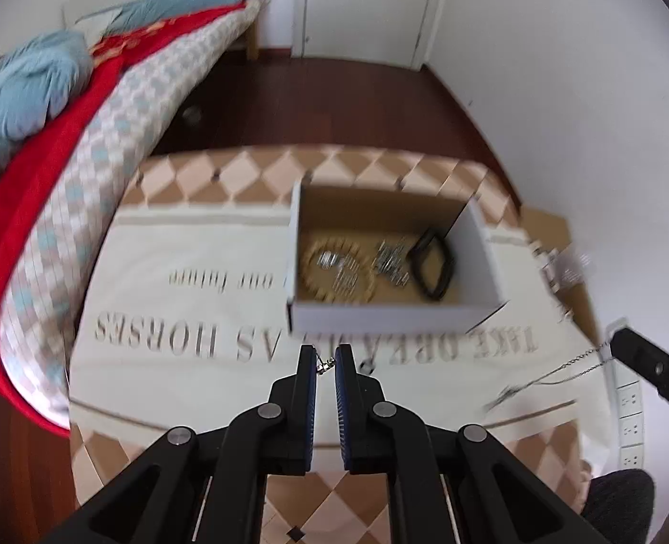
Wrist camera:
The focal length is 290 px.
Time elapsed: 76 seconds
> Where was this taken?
It looks like a bedroom with a dark reddish-brown floor.
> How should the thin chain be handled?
Grip it gently and lift it slowly so it doesn't tangle or snap.
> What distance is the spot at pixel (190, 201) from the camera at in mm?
around 321 millimetres
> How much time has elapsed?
76 seconds
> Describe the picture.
A black gripper holds a small piece of jewelry over a cloth-covered table with an open box of jewelry, while a bed stands nearby.
